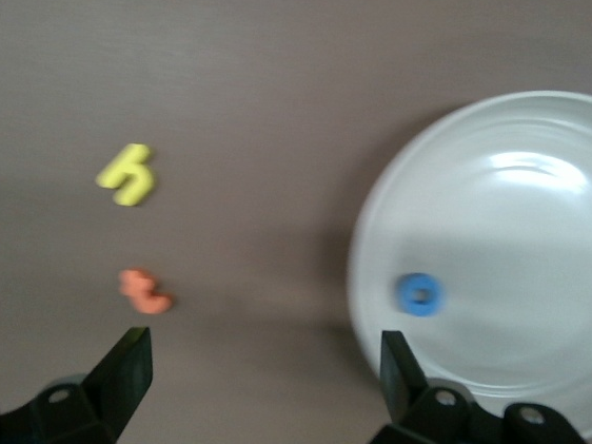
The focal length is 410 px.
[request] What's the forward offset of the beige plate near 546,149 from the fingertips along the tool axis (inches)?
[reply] ~2.9 in.
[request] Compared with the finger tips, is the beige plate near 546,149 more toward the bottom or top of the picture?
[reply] Top.
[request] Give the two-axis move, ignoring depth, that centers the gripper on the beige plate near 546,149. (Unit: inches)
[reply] 6.0 in right / 3.0 in up.
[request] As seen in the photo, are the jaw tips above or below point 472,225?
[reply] Below.
